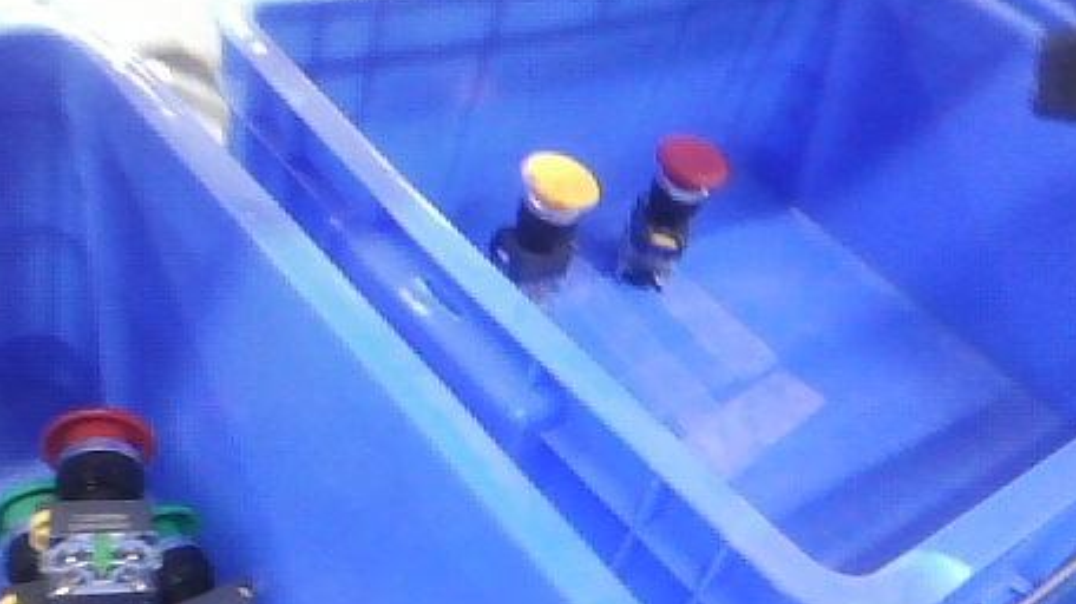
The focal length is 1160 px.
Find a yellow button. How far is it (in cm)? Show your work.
Location: (565, 187)
Opposite edges: (525, 182), (598, 182)
Size in the image = 598 − 525 = 73 px
Actual size ≈ 3.7 cm
Depth = focal length × actual size / size in the image = 1160 × 3.7 / 73 = 58.8 cm
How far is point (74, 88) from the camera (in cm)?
39.4
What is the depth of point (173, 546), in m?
0.41
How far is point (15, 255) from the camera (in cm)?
44.0
